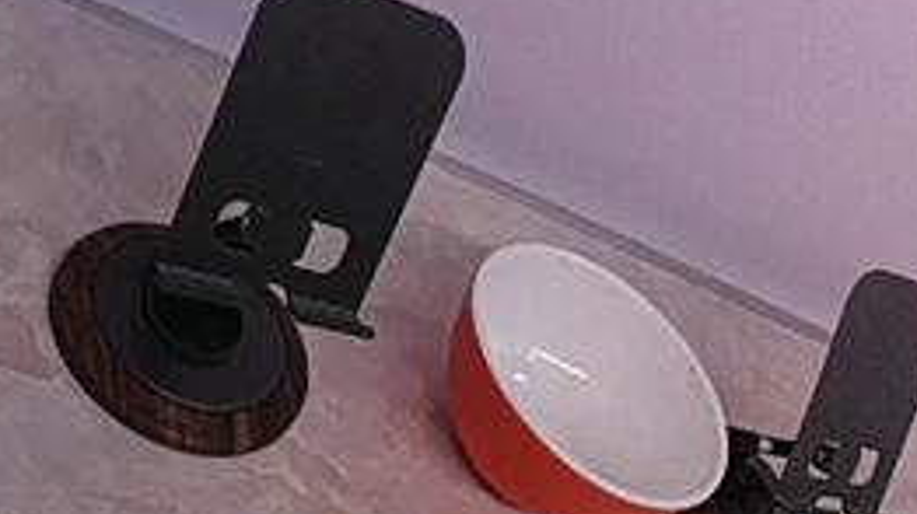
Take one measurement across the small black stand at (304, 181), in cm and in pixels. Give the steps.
Real size ~ 15.1 cm
Edges: (121, 421), (431, 16)
Size in pixels = sqrt((431 - 121)**2 + (421 - 16)**2) = 510 px
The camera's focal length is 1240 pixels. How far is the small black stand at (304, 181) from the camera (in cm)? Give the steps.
Distance = focal length * real size / size in pixels = 1240 * 15.1 / 510 = 36.7 cm
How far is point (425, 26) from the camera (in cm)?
34.4
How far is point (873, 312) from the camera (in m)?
0.425
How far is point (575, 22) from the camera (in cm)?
57.4
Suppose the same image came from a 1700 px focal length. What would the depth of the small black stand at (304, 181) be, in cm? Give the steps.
Distance = focal length * real size / size in pixels = 1700 * 15.1 / 510 = 50.3 cm
